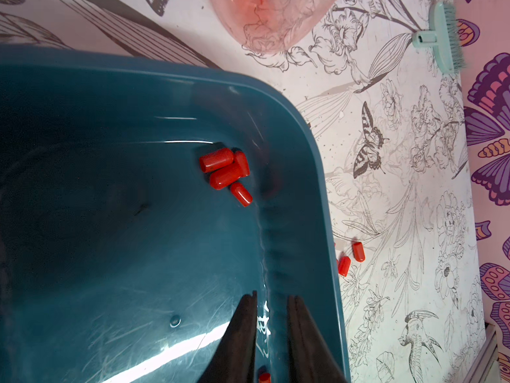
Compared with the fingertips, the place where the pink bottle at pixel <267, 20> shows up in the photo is higher.
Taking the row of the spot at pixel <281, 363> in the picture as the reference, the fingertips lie above it.
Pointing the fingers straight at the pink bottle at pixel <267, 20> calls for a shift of 0 centimeters left and 12 centimeters up.
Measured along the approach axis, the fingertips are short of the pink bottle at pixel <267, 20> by 16 centimeters.
